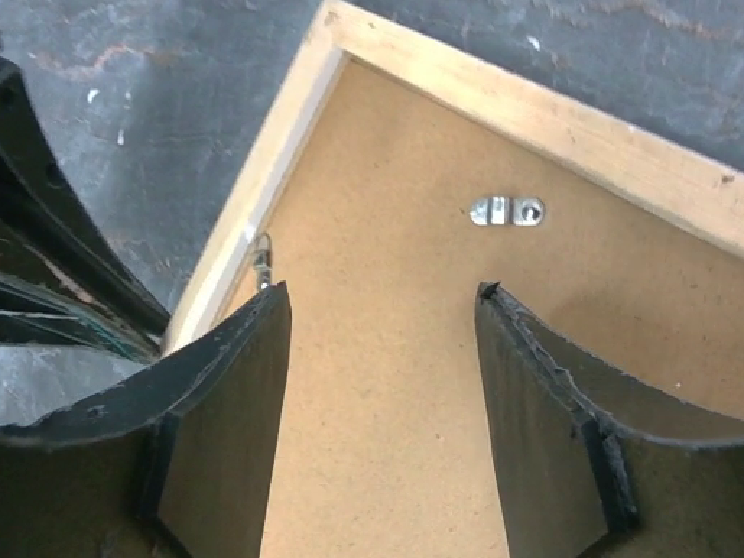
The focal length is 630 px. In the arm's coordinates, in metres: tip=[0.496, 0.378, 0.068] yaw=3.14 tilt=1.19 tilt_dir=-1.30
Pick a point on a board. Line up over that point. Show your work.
Board: at (712, 282)
Going straight down, the gripper lands at: (473, 312)
Gap right in the picture: about 0.067 m
Gap up in the picture: about 0.003 m
Picture right, in the arm's axes = (cos(yaw), sin(yaw)) = (cos(3.14), sin(3.14)) = (-1.000, 0.002)
Picture up, in the arm's axes = (-sin(yaw), cos(yaw)) = (-0.002, -1.000)
Move = gap right * picture right + gap up * picture up = 0.067 * (-1.000, 0.002) + 0.003 * (-0.002, -1.000) = (-0.067, -0.003) m
Goal = tip + move = (0.496, 0.378) + (-0.067, -0.003) = (0.429, 0.375) m
Length of the move = sqrt((-0.067)^2 + (-0.003)^2) = 0.067 m
Lined up to begin with (within 0.02 m)? 0.067 >= 0.02, so no
